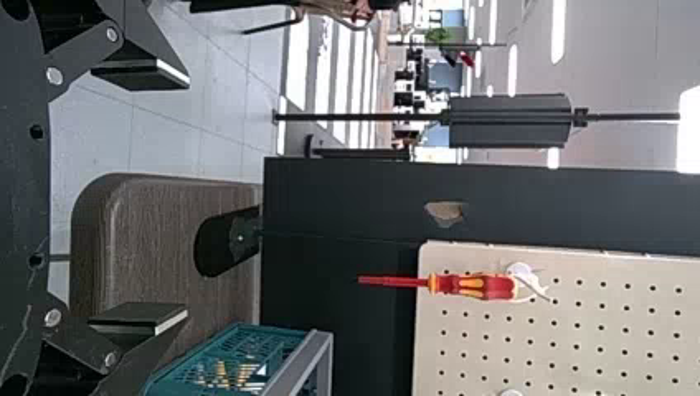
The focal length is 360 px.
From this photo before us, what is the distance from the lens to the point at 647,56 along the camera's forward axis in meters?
3.02

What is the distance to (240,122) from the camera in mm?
1683

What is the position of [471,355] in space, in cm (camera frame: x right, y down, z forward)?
(21.5, 28.3, 63.1)

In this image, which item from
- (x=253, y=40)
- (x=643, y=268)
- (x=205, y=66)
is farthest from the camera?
(x=253, y=40)

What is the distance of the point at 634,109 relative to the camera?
3033 millimetres

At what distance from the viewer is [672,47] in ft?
9.82

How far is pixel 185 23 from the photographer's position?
129.7cm

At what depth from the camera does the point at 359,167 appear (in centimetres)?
69.3

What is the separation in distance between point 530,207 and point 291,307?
1.592ft

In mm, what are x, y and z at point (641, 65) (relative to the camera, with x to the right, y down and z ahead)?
(2492, -1130, 3031)

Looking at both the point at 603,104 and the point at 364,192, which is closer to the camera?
the point at 364,192

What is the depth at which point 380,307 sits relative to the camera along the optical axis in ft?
2.20

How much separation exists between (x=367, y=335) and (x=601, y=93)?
3.45 meters

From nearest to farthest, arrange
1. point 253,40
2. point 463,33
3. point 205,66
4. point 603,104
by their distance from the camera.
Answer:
point 205,66
point 253,40
point 603,104
point 463,33

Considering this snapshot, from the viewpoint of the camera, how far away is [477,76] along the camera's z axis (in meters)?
4.49

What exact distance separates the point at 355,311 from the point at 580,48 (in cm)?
354.6

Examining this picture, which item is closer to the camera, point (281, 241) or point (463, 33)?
point (281, 241)

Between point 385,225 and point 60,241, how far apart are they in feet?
2.69

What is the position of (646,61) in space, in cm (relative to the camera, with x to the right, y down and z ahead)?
(252.9, -115.6, 302.5)

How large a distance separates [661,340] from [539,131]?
1.19 meters

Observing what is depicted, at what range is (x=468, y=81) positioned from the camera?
14.986ft

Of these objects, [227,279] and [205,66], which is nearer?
[227,279]

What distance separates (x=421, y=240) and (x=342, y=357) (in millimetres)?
270
